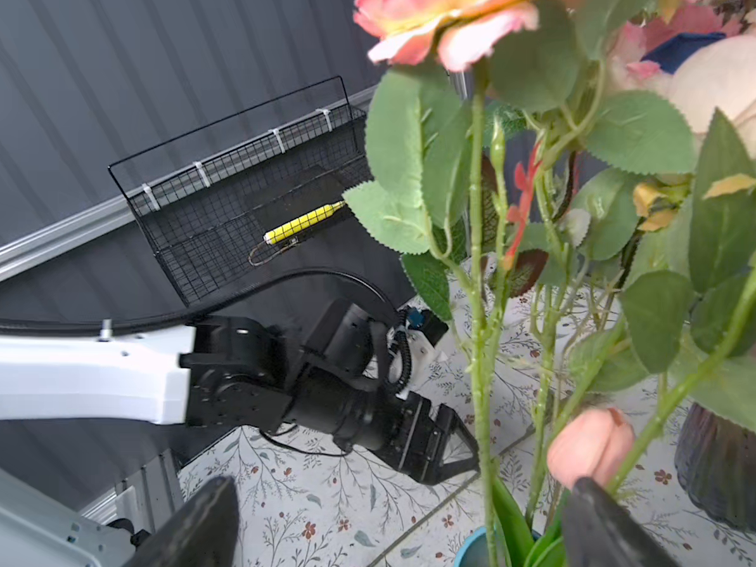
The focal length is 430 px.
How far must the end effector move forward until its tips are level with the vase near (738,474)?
20.3 centimeters or so.
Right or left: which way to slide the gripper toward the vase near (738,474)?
Right!
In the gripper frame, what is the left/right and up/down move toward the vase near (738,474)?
Shift 29.9 centimeters right and 24.5 centimeters down.
